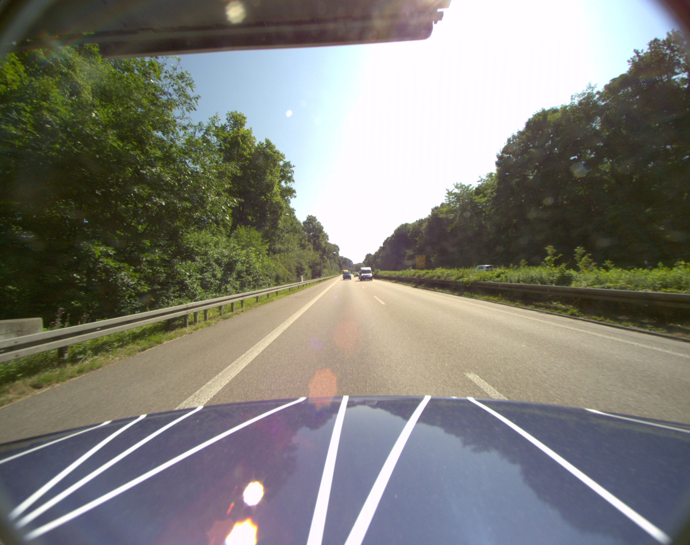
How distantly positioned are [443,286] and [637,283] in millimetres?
11784

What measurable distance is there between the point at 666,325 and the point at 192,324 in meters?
12.5

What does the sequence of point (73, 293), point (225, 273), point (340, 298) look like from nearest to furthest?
point (73, 293) → point (225, 273) → point (340, 298)

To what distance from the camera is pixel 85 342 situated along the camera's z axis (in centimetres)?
452

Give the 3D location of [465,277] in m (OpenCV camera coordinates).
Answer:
(7.40, 0.13, 15.05)

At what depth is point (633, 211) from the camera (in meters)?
21.1

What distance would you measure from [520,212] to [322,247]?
52.7 m

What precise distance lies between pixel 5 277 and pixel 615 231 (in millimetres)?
34942

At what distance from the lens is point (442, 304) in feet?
38.7

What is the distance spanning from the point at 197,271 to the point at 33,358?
747cm

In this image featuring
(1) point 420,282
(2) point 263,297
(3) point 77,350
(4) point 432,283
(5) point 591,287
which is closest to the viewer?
(3) point 77,350

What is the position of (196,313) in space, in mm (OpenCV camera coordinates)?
(-4804, 1227, 7740)

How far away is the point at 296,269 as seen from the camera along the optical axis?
31185 mm

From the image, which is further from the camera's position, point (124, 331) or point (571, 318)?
point (571, 318)

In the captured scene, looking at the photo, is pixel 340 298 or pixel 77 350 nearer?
pixel 77 350

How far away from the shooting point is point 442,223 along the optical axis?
60946 mm

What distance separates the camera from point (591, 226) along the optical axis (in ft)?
74.5

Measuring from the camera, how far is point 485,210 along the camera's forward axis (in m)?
53.3

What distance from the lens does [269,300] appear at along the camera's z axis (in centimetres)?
1494

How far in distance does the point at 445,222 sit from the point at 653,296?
189 feet

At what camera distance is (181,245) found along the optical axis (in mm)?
10566

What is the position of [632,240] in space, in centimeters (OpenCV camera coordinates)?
(2314, -276, 1958)

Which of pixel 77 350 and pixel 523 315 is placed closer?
pixel 77 350
